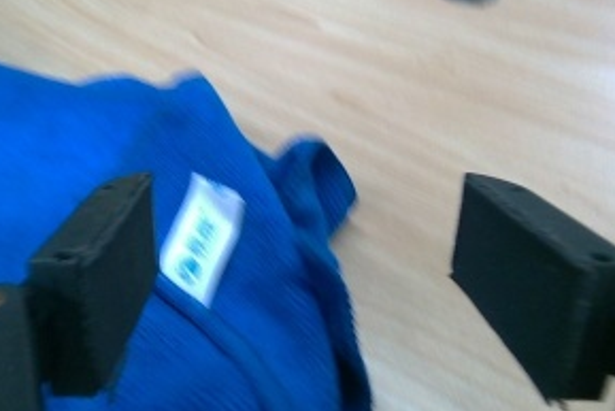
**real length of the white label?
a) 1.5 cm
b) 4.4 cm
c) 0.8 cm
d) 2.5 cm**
b)

